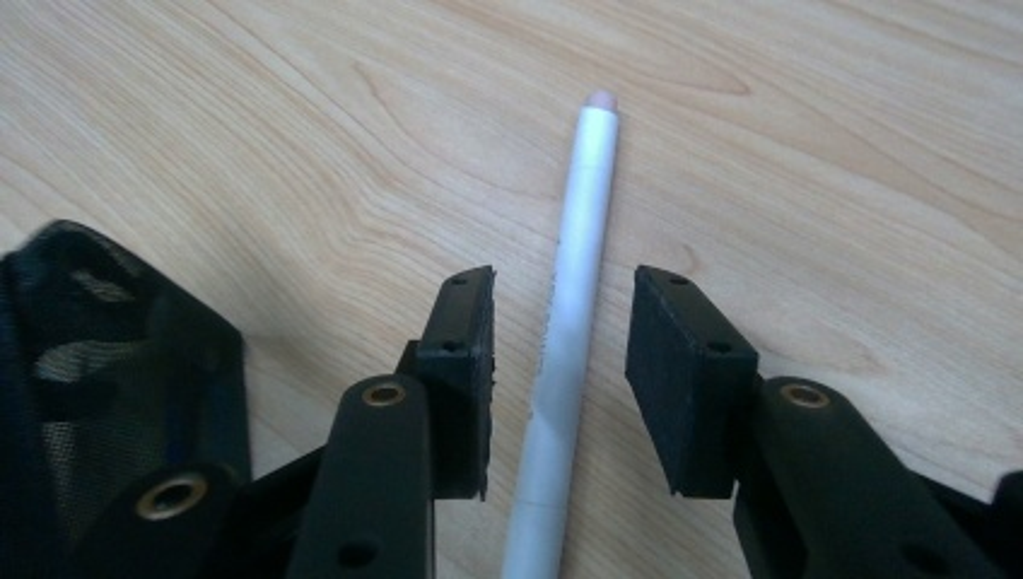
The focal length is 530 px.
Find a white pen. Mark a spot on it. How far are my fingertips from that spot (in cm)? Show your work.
Where the fingertips would meet: at (552, 319), depth ≈ 11.2 cm
White pen: at (532, 548), depth ≈ 11.5 cm
Forward = object depth − fingertip depth = 11.5 − 11.2 = 0.3 cm
Right of the fingertips ≈ -0.4 cm
Down from the fingertips ≈ 5.1 cm
Distance = √(forward² + right² + down²) = √(0.3² + (-0.4)² + 5.1²) = 5.1 cm
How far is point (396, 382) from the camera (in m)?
0.074
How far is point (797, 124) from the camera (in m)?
0.161
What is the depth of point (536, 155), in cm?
16.7
